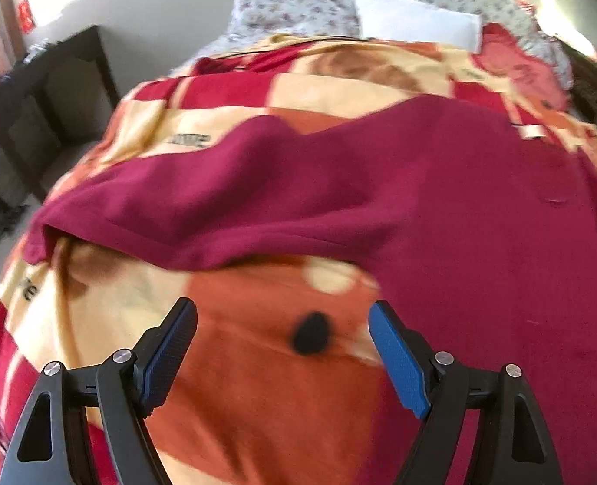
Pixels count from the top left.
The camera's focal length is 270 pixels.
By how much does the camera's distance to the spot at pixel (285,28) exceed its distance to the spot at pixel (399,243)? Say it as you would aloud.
forty-eight centimetres
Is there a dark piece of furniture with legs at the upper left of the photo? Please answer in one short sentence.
Yes, there is a dark piece of furniture with legs at the upper left.
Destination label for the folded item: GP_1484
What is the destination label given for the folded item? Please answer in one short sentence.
The destination label for the folded item is GP_1484.
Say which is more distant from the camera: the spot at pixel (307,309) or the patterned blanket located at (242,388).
the spot at pixel (307,309)
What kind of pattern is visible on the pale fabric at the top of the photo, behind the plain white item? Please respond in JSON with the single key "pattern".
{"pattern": "floral"}
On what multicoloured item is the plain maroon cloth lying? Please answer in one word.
Blanket
